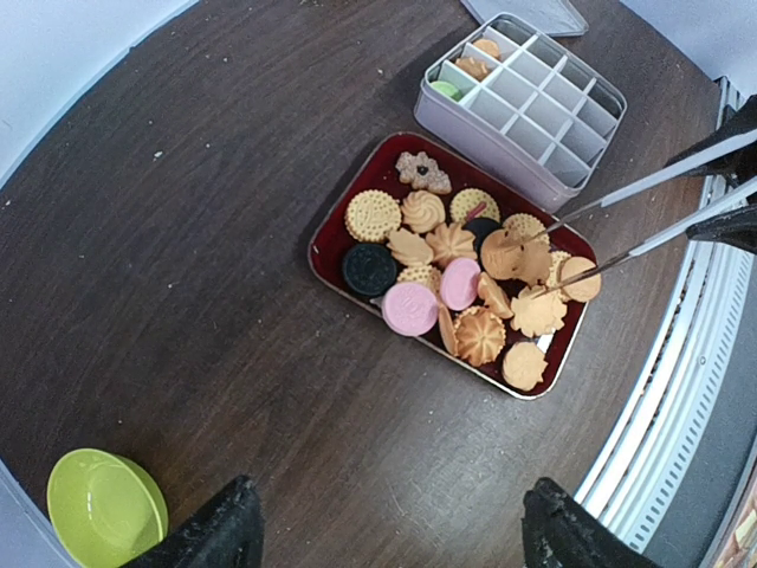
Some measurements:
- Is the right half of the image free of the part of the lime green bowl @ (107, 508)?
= yes
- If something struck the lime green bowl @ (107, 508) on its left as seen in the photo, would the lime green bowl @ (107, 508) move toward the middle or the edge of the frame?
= the middle
